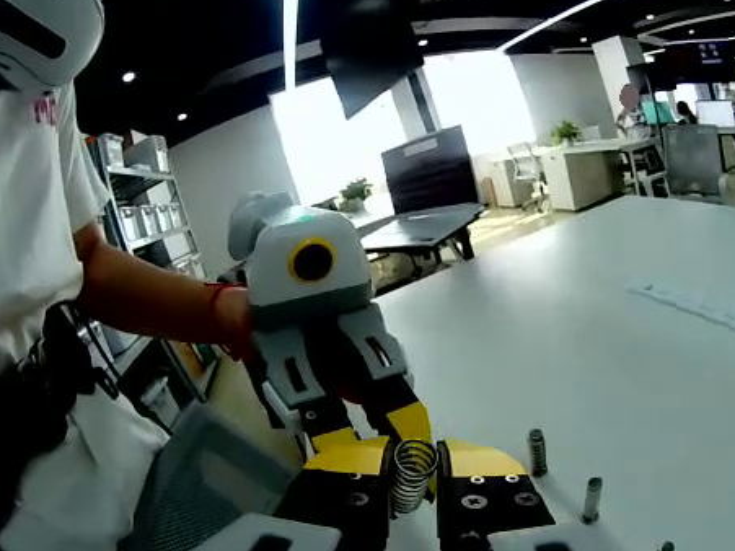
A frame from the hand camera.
how far is point [140, 225] from point [510, 427] in real life
=> I'd say 2.30 m.
How far does the camera sit from point [118, 158]?
=> I'd estimate 1.81 m.
What's the distance to point [496, 18] from the camera position?
=> Roughly 3.31 m.
Estimate how far from the lens point [140, 225] is.
=> Looks like 1.87 m.
camera to point [191, 379] distance pls
=> Somewhere near 1.83 m.
camera to point [510, 427] distance pls
=> 0.33 m.
